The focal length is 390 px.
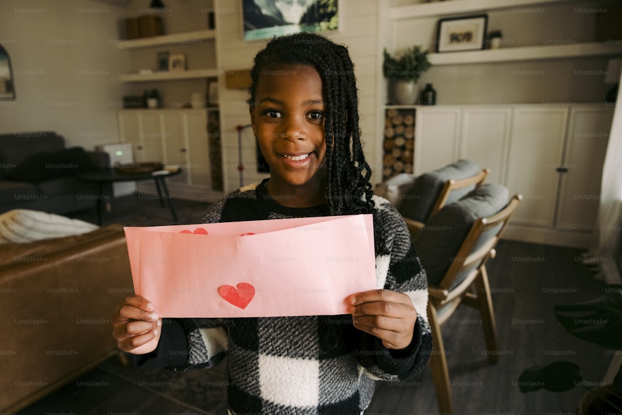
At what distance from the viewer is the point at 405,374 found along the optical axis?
2.19 ft

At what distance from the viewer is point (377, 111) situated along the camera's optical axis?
396 centimetres

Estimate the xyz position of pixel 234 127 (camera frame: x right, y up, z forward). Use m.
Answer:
(-0.94, 0.98, 4.81)

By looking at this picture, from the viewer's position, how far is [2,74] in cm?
458

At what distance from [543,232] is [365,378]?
3.46 metres

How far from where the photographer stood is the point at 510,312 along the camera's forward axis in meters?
2.39

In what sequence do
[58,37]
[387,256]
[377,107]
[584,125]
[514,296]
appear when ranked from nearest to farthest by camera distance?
[387,256]
[514,296]
[584,125]
[377,107]
[58,37]

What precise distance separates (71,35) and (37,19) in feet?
1.39

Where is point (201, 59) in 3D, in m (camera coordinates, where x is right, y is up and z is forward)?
(-1.53, 2.07, 5.48)

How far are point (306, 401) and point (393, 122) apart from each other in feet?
12.0

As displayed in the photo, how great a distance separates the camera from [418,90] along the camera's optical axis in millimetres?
4145

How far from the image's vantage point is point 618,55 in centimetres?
329

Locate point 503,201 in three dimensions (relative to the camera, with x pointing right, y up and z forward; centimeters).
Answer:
(83, 3, 169)

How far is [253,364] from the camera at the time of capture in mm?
717

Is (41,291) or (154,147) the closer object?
(41,291)

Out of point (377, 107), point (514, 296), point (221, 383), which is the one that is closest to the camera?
point (221, 383)

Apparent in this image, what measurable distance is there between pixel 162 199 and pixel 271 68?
456 cm

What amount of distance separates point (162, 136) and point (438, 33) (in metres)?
3.76

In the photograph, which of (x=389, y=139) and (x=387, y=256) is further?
(x=389, y=139)

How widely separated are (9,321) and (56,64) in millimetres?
4942

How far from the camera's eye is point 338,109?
26.9 inches

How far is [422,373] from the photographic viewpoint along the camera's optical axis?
6.04 ft

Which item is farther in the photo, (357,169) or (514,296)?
(514,296)
